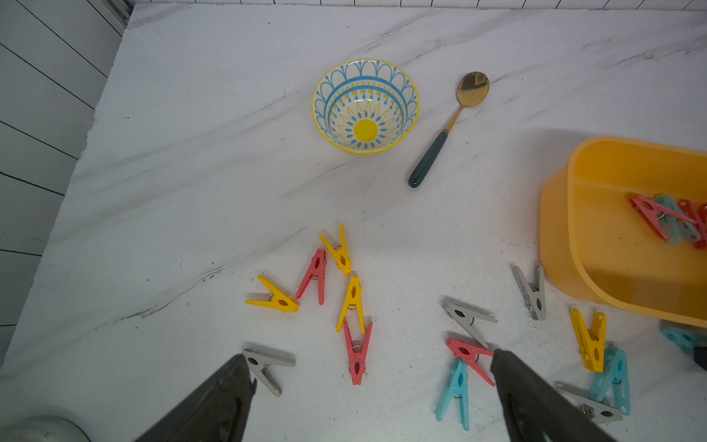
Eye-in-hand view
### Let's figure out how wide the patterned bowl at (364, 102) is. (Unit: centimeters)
12

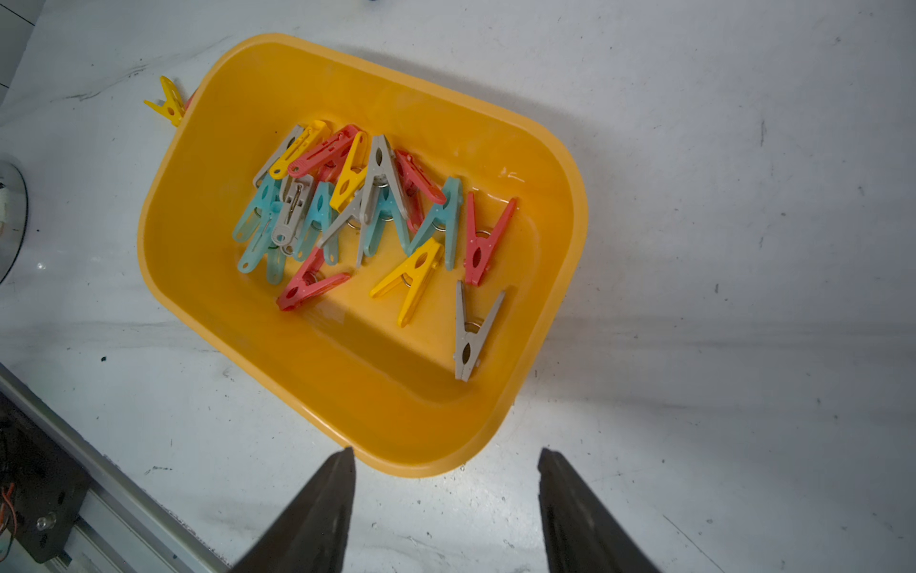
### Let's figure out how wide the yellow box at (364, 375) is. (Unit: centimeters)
17

